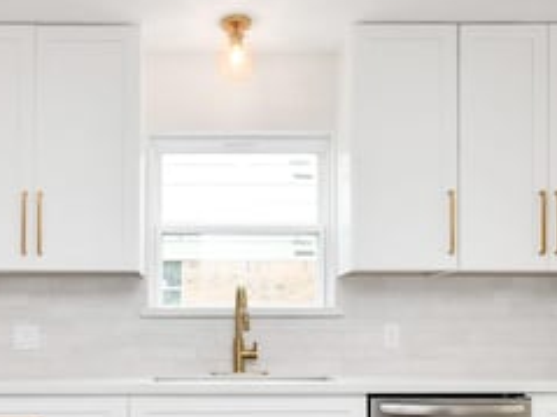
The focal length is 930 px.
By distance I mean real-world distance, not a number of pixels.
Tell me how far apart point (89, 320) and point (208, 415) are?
966mm

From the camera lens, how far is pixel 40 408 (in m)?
3.35

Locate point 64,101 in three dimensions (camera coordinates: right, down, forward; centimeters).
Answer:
(-89, -44, 385)

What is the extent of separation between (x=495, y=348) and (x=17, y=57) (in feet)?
8.03

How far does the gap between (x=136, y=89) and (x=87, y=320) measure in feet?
3.46

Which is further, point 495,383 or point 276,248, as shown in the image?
point 276,248

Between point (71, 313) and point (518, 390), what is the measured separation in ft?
6.39

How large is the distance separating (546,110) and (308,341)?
1.40 metres

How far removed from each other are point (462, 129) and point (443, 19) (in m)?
0.46

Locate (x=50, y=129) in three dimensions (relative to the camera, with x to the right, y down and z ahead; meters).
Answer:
(-0.95, -0.33, 3.84)

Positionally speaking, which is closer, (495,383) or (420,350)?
(495,383)

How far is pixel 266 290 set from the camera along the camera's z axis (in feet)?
14.1

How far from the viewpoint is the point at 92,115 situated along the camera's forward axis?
152 inches

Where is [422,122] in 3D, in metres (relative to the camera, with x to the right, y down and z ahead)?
(0.59, -0.35, 3.98)

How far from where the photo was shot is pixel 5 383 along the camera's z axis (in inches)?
132

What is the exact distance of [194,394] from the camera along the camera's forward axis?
11.2 ft

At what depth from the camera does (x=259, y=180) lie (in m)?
4.39

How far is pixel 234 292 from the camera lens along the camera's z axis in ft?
14.1

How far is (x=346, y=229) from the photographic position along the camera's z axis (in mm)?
4023

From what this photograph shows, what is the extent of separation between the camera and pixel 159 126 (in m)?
4.31
